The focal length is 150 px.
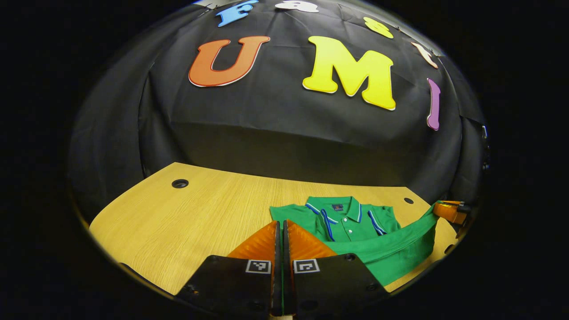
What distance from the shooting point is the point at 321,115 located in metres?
0.387

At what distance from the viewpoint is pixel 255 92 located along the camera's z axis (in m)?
0.377

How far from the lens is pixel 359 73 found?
327 millimetres

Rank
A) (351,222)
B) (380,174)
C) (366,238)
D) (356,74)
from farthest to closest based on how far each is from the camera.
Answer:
(380,174) → (356,74) → (351,222) → (366,238)

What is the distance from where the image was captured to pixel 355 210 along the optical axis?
0.322 m

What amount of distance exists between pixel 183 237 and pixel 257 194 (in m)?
0.235

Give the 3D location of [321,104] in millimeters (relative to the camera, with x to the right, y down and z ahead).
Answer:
(114, -199, 378)

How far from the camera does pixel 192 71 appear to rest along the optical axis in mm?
337

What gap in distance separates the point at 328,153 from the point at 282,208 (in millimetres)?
239

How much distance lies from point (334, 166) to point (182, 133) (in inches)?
21.50

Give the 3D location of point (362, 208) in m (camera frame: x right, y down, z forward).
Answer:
(0.227, 0.144, 0.341)

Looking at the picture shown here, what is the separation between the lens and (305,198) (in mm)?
385

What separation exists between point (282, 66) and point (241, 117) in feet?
0.759

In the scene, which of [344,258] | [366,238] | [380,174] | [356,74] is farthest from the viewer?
[380,174]

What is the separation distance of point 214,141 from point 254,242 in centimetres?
41.4

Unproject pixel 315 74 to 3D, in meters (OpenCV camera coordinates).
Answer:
(0.100, -0.312, 0.352)

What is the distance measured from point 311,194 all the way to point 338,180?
0.141 meters

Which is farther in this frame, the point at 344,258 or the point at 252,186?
the point at 252,186

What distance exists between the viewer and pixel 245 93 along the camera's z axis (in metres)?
0.377

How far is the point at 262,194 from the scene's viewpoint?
1.229ft

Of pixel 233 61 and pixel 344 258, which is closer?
pixel 344 258

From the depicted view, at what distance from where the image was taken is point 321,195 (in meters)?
0.406
